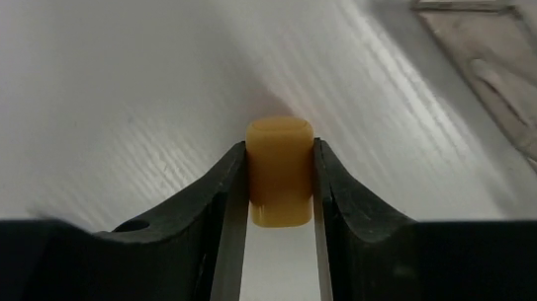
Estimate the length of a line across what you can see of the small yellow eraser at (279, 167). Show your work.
True size ≈ 3.9 cm
Edge pixels: (279, 116), (279, 226)
Size in the image = 226 − 116 = 110 px
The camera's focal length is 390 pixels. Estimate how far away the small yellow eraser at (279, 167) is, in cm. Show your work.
Distance from the camera = focal length × true size / size in the image = 390 × 3.9 / 110 = 13.8 cm
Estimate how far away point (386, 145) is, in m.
0.161
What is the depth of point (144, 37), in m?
0.144
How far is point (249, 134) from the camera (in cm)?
13.3
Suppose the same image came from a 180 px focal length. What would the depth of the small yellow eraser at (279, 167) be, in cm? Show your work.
Distance from the camera = focal length × true size / size in the image = 180 × 3.9 / 110 = 6.4 cm
